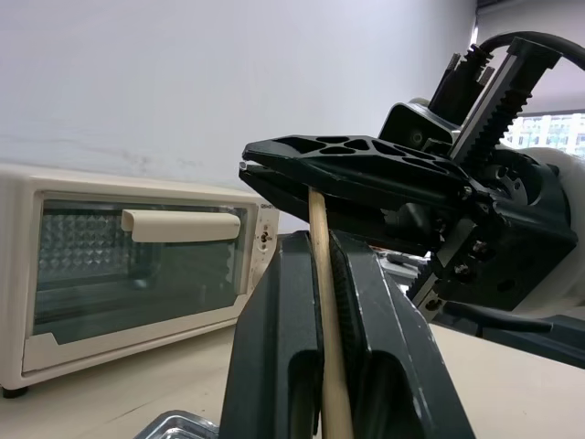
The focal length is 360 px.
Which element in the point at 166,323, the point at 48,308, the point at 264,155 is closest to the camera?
the point at 264,155

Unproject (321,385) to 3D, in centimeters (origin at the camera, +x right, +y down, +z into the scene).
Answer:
(0.6, 2.8, 6.1)

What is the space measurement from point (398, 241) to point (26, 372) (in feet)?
1.172

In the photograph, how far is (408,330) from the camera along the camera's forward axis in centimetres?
6.2

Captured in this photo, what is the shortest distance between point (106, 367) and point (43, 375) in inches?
2.54

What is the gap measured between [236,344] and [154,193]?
35.0 centimetres

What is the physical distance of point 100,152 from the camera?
2.112ft

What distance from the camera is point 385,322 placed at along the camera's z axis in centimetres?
6.2

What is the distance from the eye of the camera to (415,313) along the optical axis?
0.214 ft

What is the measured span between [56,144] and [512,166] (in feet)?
2.176

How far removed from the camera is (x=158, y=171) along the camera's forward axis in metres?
0.730

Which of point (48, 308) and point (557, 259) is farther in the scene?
point (48, 308)

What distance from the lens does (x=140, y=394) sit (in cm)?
34.0

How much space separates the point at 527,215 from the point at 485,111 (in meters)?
0.044

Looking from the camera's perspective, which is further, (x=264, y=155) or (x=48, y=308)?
(x=48, y=308)

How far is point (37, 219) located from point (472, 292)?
33.0cm

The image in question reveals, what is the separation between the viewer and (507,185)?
0.135m

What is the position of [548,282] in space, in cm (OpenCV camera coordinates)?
(9.1, 2.1, 12.4)

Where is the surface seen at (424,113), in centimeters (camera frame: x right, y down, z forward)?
(6.2, -5.0, 16.3)

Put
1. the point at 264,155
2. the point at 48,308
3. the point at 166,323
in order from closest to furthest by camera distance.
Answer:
the point at 264,155, the point at 48,308, the point at 166,323

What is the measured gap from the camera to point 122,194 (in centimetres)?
35.2

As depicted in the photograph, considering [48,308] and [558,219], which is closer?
[558,219]

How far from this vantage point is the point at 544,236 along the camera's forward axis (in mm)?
114
